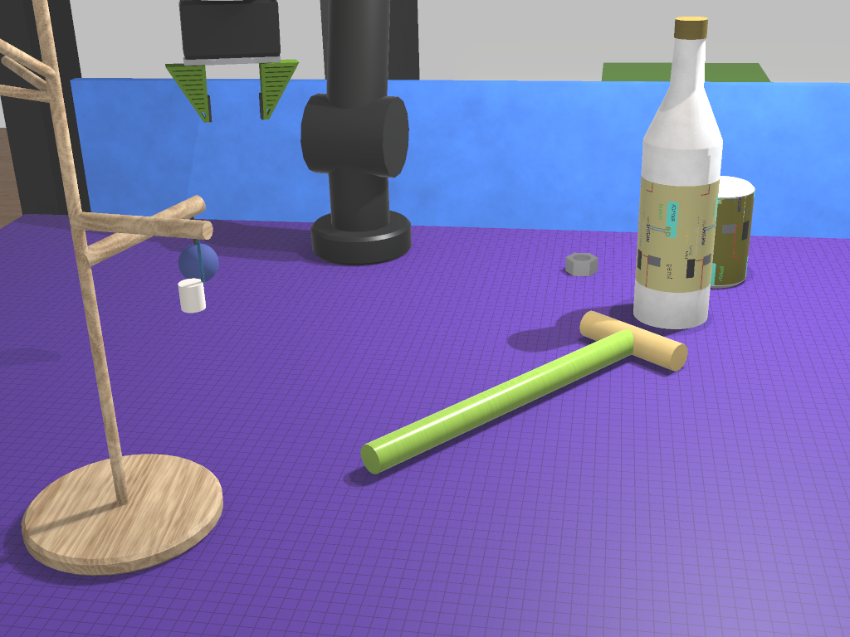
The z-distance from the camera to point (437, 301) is 114.9 centimetres.
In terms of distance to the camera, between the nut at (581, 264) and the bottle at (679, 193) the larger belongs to the nut.
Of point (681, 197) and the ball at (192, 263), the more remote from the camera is point (681, 197).
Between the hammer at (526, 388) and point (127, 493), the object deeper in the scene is the hammer at (526, 388).
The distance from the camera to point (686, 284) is 104.6 centimetres.
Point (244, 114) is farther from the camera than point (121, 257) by 28.1 centimetres.
